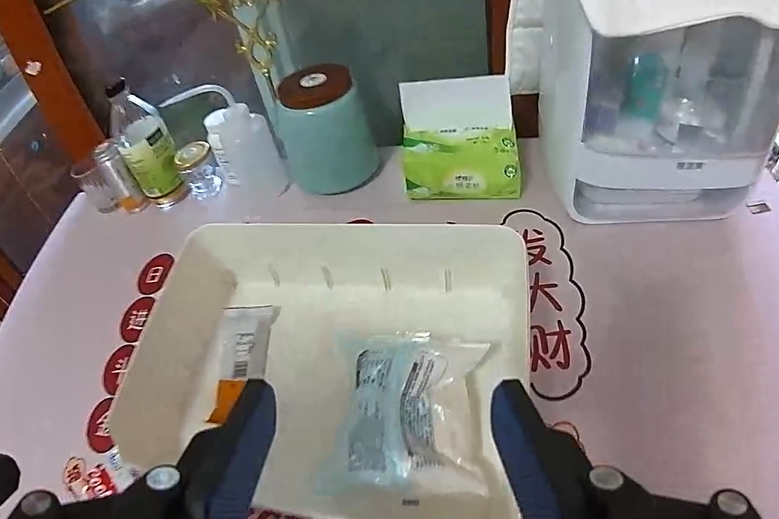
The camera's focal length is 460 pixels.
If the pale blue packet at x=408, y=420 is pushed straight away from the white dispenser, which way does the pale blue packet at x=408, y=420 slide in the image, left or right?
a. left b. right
a
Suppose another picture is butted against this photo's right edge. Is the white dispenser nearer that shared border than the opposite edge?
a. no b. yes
b
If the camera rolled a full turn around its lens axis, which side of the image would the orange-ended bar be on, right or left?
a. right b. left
b
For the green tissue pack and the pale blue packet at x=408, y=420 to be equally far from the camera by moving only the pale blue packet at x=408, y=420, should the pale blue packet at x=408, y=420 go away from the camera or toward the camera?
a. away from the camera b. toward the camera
a
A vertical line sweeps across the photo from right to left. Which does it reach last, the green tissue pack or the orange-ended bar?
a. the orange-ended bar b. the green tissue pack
a
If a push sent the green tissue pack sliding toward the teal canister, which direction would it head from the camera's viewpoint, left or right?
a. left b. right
a
